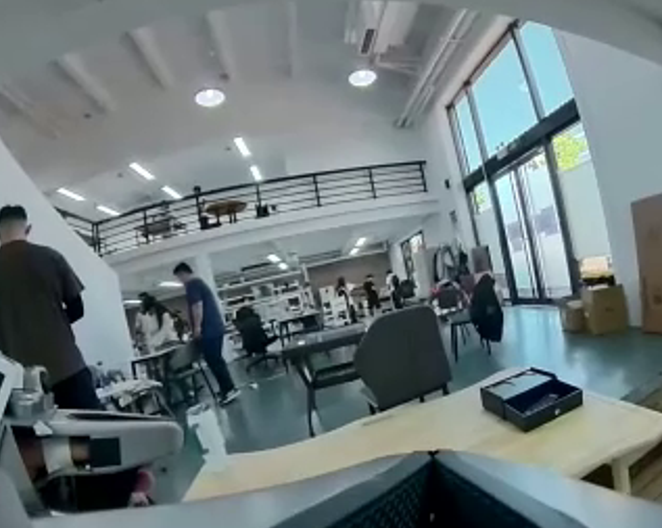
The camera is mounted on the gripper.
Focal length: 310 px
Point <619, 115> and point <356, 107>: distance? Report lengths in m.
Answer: 5.65 metres.
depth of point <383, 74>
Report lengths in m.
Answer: 6.41 metres.
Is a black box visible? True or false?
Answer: True.
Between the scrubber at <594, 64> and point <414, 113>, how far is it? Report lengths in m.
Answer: No scrubber in view.
